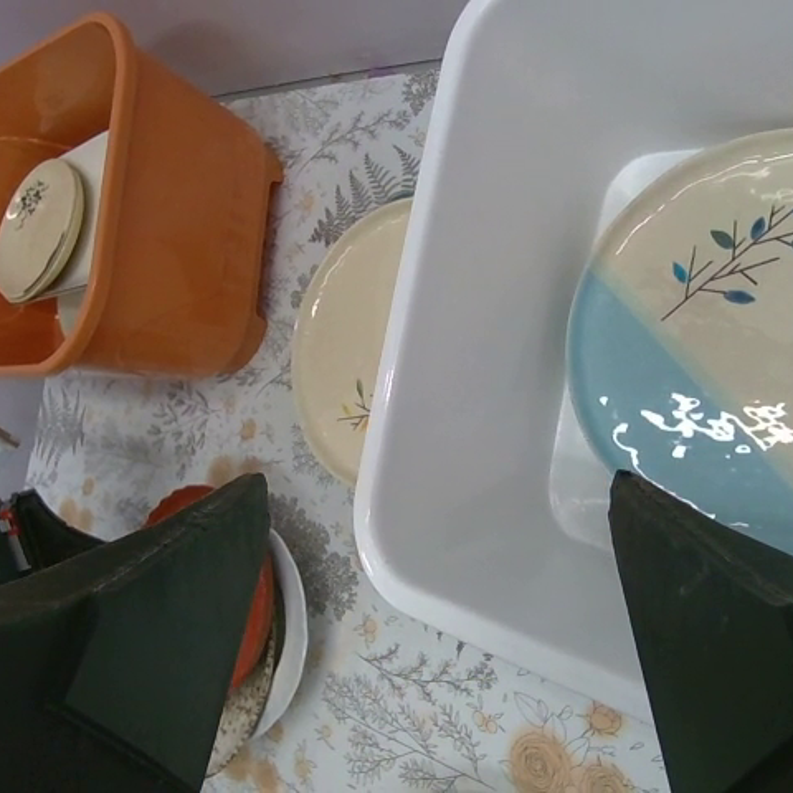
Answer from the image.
Tell me the sideways distance I'd have to cover to line up with the orange tub @ 180,248. (in inches)

left by 8.0

How far ahead, along the approach direction, is the orange tub @ 180,248 from the gripper fingers? (in inches) Leave out the unit.

12.9

I need to know which of the white plastic bin @ 478,412 and the cream-and-pale-blue plate @ 775,331 is closer to the gripper fingertips.

white plastic bin

